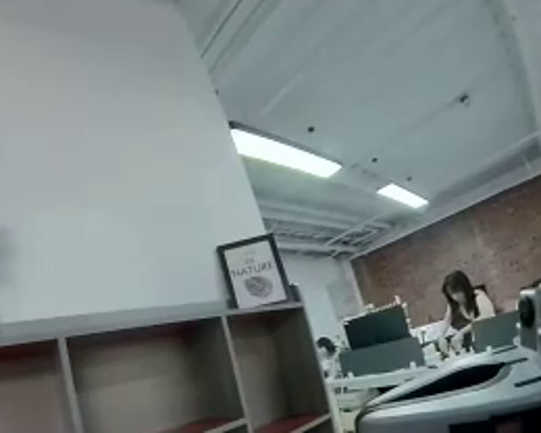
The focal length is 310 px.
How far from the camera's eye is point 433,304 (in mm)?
5562

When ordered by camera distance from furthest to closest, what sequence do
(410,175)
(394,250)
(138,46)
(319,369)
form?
(394,250), (410,175), (138,46), (319,369)

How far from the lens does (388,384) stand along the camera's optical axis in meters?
2.692

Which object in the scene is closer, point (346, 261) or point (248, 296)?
point (248, 296)

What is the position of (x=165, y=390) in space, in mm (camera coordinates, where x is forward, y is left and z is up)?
(565, 215, -359)

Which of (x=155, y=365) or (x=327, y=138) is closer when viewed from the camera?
(x=155, y=365)

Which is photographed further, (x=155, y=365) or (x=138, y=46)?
(x=138, y=46)

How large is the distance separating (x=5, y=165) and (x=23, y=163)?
0.045 m

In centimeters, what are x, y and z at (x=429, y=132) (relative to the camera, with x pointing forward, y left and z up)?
(388.8, -186.2, 105.7)

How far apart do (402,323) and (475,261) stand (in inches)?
136.82

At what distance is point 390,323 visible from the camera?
290.7cm

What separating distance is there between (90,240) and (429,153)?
4.567 m

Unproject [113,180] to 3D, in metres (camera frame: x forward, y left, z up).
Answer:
(0.781, 0.395, 0.114)

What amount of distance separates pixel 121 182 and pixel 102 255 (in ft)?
0.754

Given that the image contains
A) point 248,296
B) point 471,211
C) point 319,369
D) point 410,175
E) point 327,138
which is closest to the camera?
point 319,369

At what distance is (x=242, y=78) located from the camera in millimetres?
2453

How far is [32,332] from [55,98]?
0.683 meters

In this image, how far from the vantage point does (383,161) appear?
14.013ft

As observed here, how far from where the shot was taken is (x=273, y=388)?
76.1 centimetres

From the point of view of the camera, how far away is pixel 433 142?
4.136m

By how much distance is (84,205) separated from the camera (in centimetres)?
68.6

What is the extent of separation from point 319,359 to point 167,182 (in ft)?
2.087

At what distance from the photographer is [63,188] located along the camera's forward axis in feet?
2.204
